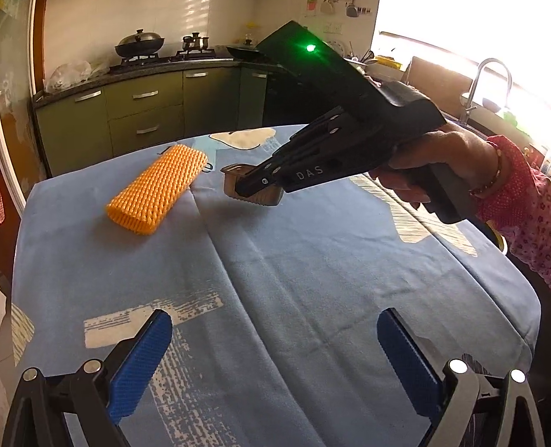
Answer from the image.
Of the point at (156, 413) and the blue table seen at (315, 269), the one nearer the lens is the point at (156, 413).
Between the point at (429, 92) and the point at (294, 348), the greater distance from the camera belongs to the point at (429, 92).
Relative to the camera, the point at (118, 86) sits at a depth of 1.033 meters.
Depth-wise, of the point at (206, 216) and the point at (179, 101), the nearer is the point at (206, 216).
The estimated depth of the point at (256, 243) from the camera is 0.248 meters.
